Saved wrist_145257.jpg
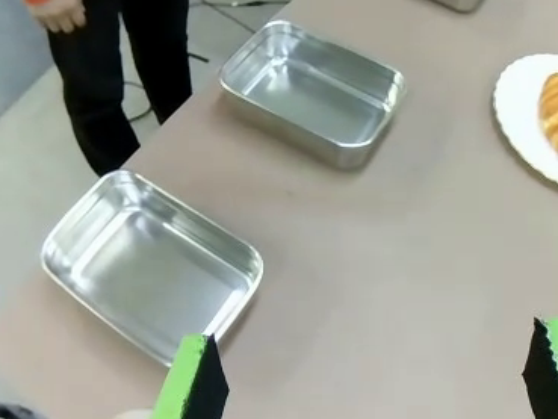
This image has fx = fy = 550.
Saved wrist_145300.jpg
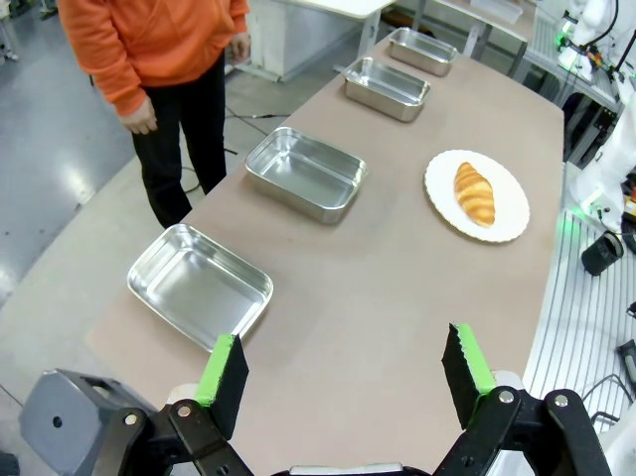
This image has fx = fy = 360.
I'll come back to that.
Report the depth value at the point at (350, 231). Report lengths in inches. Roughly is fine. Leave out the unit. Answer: 23
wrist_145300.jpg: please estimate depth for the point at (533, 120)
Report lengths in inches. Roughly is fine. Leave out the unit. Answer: 33
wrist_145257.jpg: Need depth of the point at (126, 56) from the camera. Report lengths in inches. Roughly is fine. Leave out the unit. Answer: 74
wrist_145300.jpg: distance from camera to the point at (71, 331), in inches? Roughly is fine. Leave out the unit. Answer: 52
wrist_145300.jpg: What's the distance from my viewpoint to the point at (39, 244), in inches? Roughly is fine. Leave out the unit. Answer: 58
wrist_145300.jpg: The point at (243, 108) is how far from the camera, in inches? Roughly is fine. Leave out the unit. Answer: 81
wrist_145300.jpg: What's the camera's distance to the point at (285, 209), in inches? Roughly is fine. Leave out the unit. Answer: 23
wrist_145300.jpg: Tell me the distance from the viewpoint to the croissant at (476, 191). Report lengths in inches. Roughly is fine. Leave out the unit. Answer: 23
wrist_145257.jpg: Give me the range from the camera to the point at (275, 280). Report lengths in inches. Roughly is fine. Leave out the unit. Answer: 20
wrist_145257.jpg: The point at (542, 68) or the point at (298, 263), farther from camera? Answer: point at (542, 68)
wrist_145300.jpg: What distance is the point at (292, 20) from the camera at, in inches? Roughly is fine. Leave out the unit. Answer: 76
